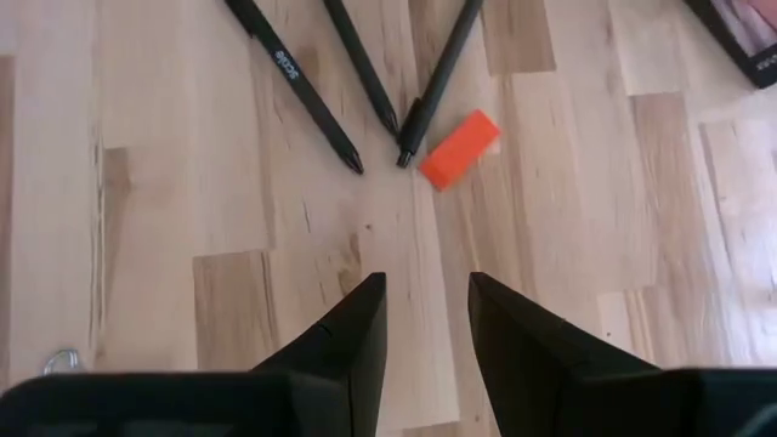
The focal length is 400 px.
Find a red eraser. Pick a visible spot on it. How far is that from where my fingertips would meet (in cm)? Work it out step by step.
Where the fingertips would meet: pixel (434, 285), depth ~ 10.9 cm
Red eraser: pixel (457, 153), depth ~ 22.0 cm
Ahead = object depth - fingertip depth = 22.0 - 10.9 = 11.1 cm
Right of the fingertips ~ 2.3 cm
Down from the fingertips ~ -5.5 cm
Straight-line distance = sqrt(ahead**2 + right**2 + down**2) = sqrt(11.1**2 + 2.3**2 + (-5.5)**2) = 12.6 cm
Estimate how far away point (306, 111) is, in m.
0.220
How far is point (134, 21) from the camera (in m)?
0.217
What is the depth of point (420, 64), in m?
0.231
